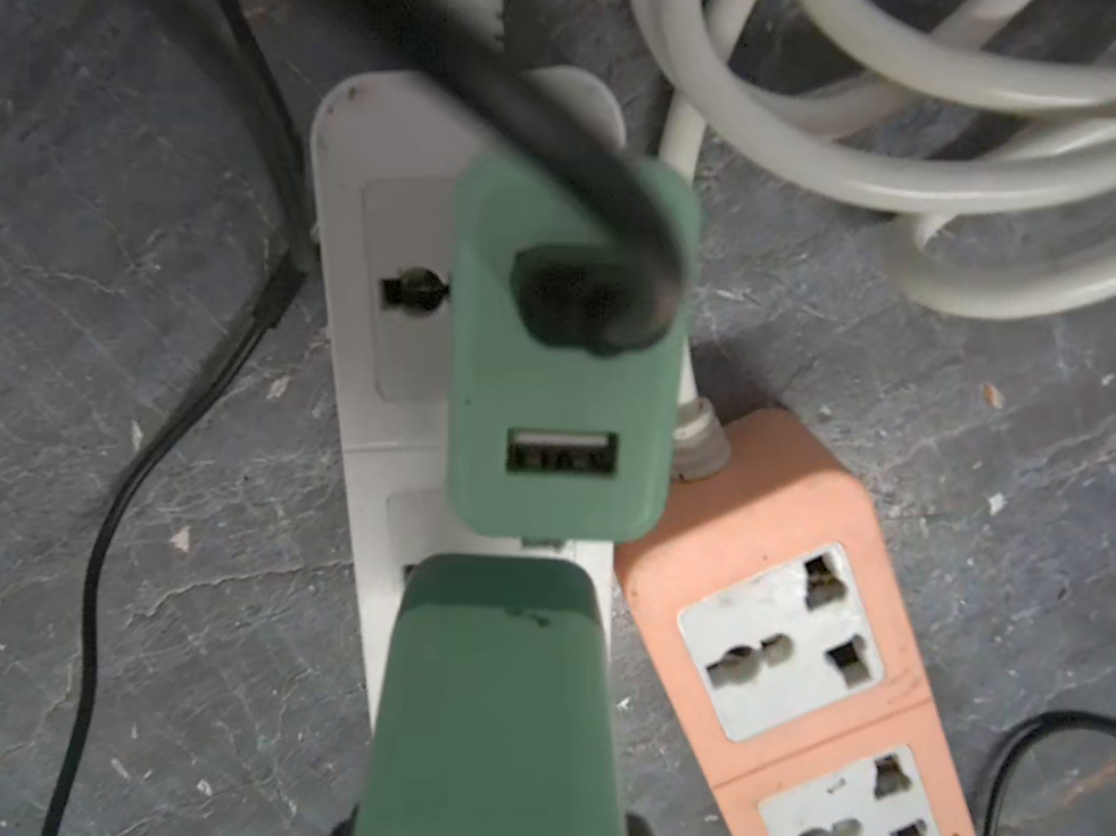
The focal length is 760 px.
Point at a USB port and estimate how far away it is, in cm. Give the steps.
Location: (578, 454)
Opposite edges: (506, 450), (617, 455)
Size in the image = √((617 − 506)² + (455 − 450)²) = 111 px
Actual size ≈ 1.3 cm
Distance = focal length × actual size / size in the image = 760 × 1.3 / 111 = 8.9 cm
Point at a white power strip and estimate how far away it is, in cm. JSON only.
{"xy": [396, 141], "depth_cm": 11.7}
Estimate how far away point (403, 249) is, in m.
0.122
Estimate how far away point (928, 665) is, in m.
0.188
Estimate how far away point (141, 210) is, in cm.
14.8
